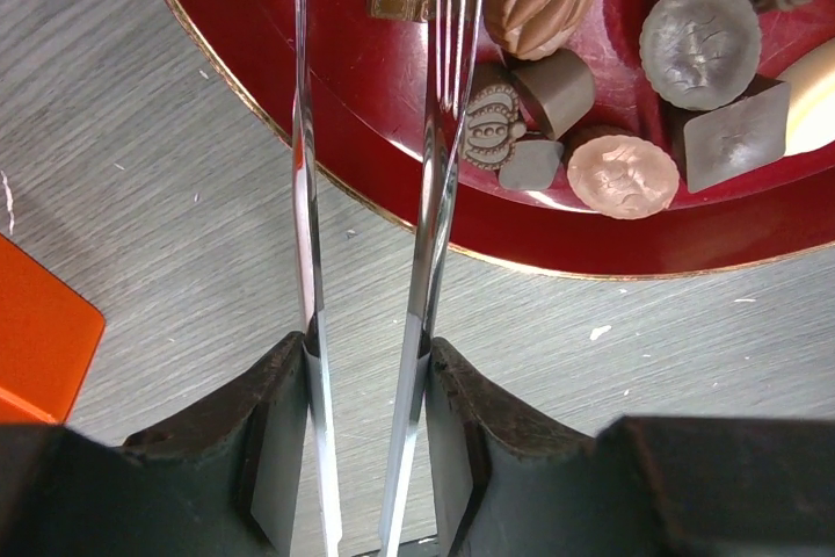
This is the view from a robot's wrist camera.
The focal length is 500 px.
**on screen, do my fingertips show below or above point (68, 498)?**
Above

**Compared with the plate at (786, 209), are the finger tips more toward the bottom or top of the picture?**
Bottom

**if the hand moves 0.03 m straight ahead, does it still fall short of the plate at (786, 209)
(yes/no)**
Yes

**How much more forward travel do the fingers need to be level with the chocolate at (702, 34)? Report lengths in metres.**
Approx. 0.041 m

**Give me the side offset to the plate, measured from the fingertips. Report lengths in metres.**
0.146 m to the right

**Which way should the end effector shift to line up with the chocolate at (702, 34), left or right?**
Right

